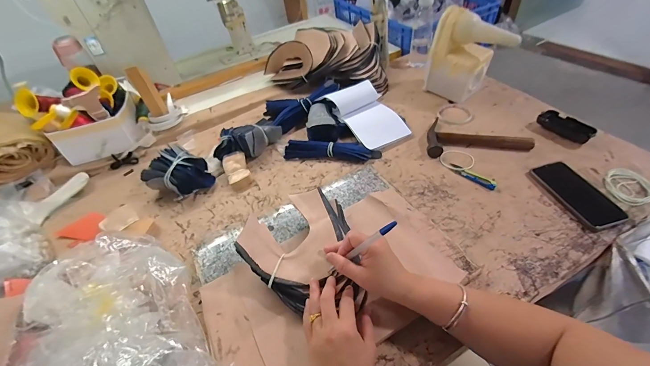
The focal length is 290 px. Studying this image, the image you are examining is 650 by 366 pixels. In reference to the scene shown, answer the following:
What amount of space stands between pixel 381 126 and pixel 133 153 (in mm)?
639

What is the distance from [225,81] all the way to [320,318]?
83.4 cm

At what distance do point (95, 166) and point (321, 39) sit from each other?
69.3 cm

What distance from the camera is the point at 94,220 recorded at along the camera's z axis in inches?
24.94

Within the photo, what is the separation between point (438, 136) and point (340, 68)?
36.1 centimetres

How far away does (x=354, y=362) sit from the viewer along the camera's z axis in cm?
35.3

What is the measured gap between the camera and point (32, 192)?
689 mm

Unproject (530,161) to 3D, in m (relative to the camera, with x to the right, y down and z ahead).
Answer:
(0.439, -0.045, 0.627)

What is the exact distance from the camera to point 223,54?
1131mm

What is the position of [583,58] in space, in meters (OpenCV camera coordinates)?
(1.872, -0.898, 2.121)

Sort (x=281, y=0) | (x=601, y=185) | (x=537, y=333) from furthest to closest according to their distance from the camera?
(x=281, y=0) > (x=601, y=185) > (x=537, y=333)

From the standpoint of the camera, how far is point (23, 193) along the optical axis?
68.4 cm

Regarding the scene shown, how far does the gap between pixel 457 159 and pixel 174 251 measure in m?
0.611

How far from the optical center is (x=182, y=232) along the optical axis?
1.938 ft

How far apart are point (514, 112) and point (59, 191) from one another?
3.711ft

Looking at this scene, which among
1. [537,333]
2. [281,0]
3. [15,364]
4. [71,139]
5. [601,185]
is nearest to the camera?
[537,333]

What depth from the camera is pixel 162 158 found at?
0.640 m

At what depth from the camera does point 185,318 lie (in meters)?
0.401

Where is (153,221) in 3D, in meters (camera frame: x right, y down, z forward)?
(-0.353, 0.078, 0.602)

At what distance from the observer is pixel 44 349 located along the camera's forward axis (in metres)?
0.406

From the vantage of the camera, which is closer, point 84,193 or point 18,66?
point 84,193

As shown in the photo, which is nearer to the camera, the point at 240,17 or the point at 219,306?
the point at 219,306

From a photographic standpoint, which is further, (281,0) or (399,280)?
(281,0)
